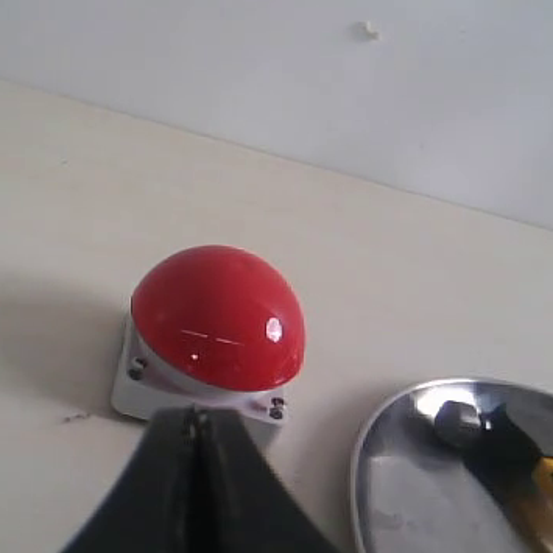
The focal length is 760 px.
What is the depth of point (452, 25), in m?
0.615
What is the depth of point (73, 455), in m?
0.352
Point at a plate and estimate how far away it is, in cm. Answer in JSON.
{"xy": [430, 528], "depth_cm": 37.0}
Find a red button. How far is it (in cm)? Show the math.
Location: (214, 313)
Edge pixels: (125, 329), (306, 339)
Size in pixels = √((306 - 125)² + (339 - 329)²) = 181 px
Actual size ≈ 8.8 cm
Distance from the camera = focal length · actual size / size in pixels = 760 · 8.8 / 181 = 37.0 cm
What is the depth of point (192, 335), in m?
0.346
